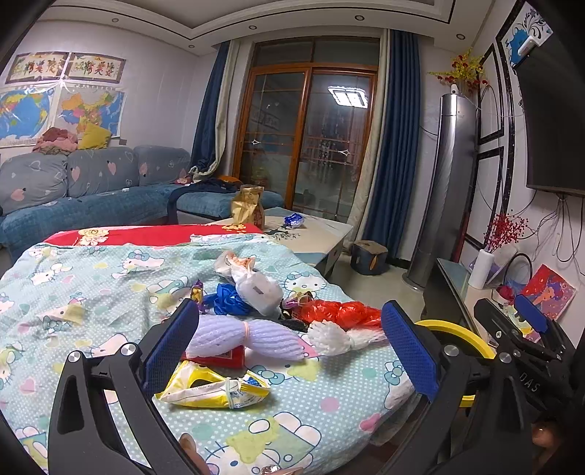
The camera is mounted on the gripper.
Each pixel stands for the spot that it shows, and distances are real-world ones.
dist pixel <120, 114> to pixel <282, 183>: 2.39 m
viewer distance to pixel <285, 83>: 2.32 m
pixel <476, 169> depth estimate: 1.41 m
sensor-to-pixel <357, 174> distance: 2.38 m
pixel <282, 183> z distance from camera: 2.72 m
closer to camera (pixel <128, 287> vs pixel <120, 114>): pixel <128, 287>
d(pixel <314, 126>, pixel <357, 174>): 0.77 m
